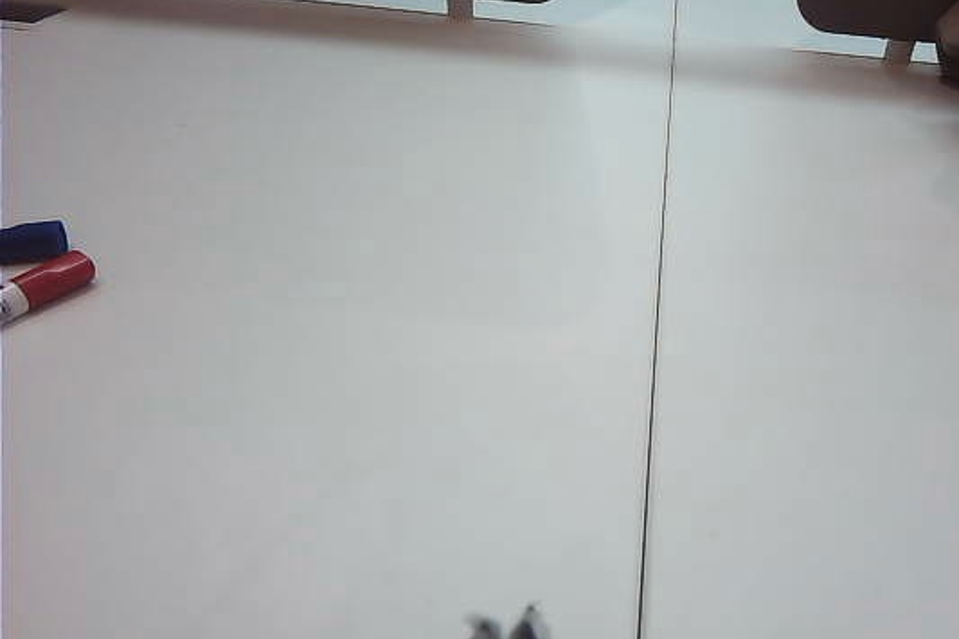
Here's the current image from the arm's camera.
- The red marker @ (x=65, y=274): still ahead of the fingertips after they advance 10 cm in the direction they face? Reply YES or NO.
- YES
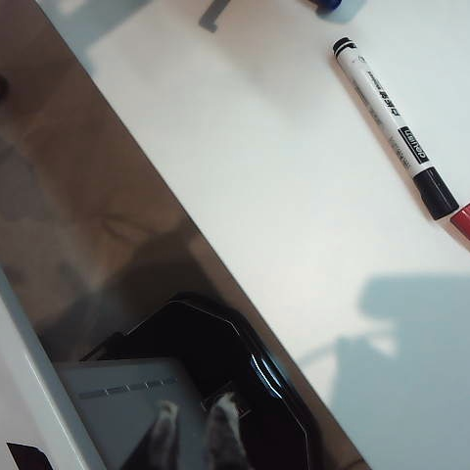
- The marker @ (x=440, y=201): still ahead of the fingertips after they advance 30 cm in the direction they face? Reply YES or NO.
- NO
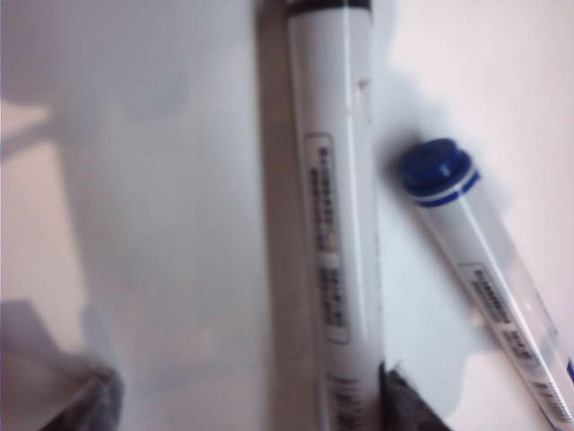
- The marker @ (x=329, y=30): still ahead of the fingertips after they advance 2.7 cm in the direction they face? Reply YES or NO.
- NO
